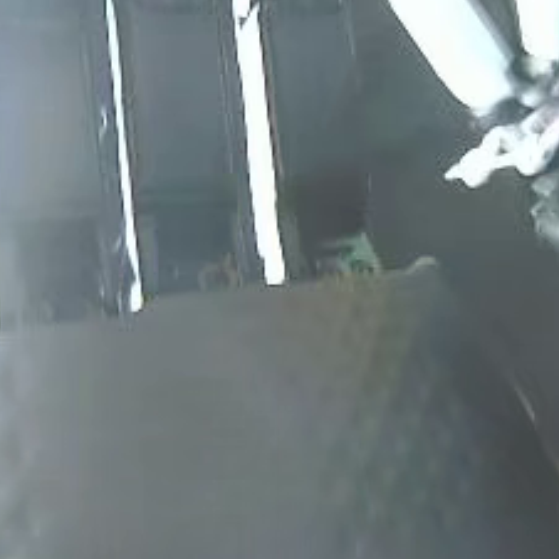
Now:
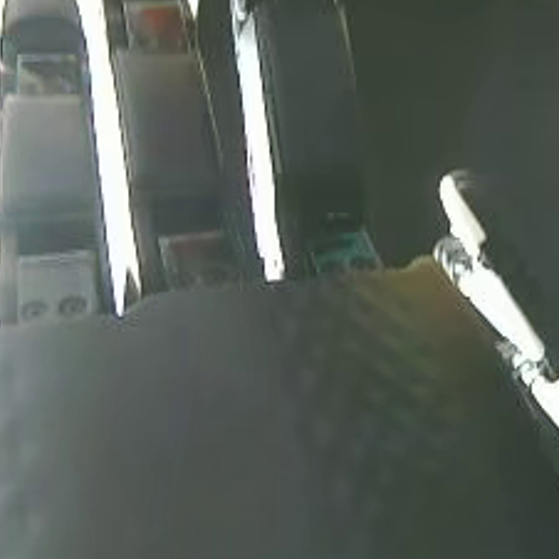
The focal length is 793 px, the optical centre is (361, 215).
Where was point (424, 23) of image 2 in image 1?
out of view
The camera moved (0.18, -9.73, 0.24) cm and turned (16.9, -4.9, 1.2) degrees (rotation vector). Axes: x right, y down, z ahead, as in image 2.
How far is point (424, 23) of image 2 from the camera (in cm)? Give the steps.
Match in image 1: out of view, so can't triangulate
Depth ≈ 91.3 cm
